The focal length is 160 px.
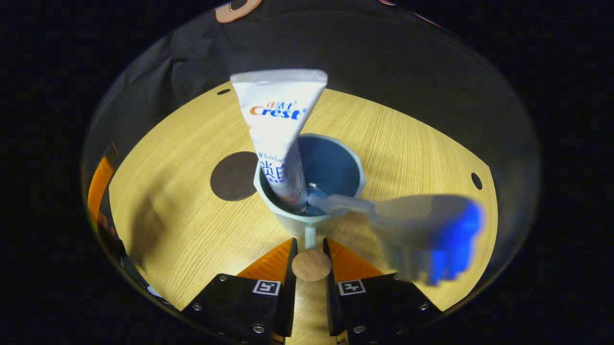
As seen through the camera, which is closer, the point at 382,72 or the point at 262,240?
the point at 262,240

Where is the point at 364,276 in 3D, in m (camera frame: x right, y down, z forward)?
(0.036, 0.071, 0.073)

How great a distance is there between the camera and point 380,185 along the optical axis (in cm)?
21.7

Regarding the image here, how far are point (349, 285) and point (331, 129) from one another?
0.934 feet

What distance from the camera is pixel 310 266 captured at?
0.283ft

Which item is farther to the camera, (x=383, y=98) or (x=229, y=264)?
(x=383, y=98)

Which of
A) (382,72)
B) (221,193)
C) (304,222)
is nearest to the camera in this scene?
(304,222)

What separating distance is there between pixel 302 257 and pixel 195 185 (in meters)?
0.234

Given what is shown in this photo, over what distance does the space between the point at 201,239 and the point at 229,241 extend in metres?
0.051

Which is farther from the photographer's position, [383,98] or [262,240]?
[383,98]

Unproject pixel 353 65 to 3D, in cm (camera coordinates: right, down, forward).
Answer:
(11.0, -30.9, 26.5)

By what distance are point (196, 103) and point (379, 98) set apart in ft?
2.055

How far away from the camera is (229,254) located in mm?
160

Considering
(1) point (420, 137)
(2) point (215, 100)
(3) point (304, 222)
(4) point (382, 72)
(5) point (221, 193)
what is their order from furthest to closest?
(2) point (215, 100) → (1) point (420, 137) → (4) point (382, 72) → (5) point (221, 193) → (3) point (304, 222)

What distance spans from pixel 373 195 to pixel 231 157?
0.245m

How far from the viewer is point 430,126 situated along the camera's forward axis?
0.970 ft

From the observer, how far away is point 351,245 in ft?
0.551

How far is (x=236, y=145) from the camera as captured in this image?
265 mm

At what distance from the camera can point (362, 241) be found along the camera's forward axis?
170 mm

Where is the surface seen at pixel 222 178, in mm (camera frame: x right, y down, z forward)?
(-138, 3, 224)

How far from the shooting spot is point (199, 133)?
295mm

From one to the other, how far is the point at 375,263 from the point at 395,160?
0.195 m

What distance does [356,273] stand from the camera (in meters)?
0.079
